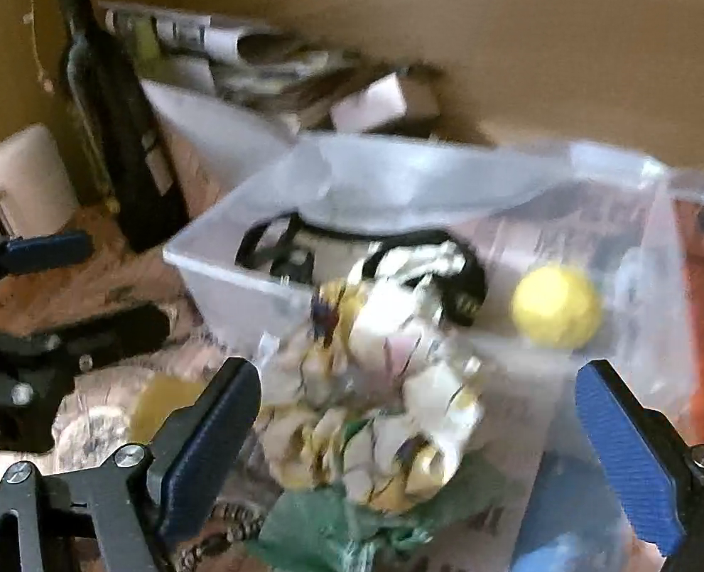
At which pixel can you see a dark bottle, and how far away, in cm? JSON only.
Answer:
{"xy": [109, 101], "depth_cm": 31.2}

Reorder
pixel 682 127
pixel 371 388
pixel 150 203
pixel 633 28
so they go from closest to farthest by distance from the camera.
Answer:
1. pixel 371 388
2. pixel 633 28
3. pixel 682 127
4. pixel 150 203

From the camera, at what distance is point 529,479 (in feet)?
0.564

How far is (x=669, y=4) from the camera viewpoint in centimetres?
20.7

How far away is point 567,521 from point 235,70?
38.8cm

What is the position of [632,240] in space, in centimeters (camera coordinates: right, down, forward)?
(19.4, -2.9, 25.8)

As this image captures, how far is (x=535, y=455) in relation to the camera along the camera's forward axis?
0.180 meters

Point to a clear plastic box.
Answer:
(228, 256)

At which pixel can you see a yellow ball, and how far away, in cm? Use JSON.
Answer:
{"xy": [554, 306], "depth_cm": 19.4}

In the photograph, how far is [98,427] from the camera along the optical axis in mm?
224

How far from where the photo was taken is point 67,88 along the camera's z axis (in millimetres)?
296

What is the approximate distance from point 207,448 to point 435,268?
162 mm

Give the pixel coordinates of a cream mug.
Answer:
(30, 184)

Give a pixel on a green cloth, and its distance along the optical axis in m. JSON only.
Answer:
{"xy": [337, 542], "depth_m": 0.123}

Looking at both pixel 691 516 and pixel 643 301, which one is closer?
pixel 691 516

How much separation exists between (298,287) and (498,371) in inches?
3.49

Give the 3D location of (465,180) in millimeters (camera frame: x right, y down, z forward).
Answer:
(85, -79, 316)

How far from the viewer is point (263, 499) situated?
0.170 meters

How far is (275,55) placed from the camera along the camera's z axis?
353mm

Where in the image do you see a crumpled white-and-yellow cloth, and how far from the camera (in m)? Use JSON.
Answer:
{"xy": [378, 384], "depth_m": 0.145}

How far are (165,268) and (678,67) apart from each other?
446 millimetres

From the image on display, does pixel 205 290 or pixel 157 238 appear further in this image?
pixel 157 238

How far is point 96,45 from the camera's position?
28.7 centimetres
